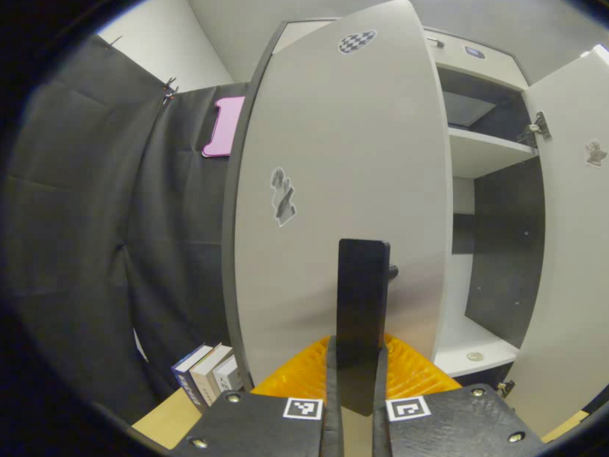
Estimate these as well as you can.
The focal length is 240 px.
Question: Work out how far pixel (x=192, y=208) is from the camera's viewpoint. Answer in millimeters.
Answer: It's 859 mm away.

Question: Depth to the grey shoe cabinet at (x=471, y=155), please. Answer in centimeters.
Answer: The camera is 36.8 cm from the grey shoe cabinet at (x=471, y=155).

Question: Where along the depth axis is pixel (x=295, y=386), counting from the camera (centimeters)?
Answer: 8.2 cm.

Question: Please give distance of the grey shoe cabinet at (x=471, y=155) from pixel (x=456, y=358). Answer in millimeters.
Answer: Approximately 482 mm.

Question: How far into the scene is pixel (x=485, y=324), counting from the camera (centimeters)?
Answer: Its depth is about 43.4 cm.

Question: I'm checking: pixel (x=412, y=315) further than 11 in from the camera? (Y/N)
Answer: N

